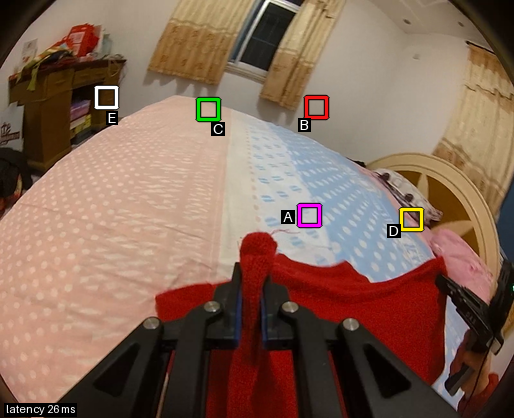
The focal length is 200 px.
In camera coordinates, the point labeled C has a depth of 0.85 m.
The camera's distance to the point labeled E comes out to 1.21 m.
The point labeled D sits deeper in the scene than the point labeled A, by 0.49 m.
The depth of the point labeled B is 1.81 m.
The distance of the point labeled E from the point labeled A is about 2.05 m.
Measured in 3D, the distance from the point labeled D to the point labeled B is 1.54 m.
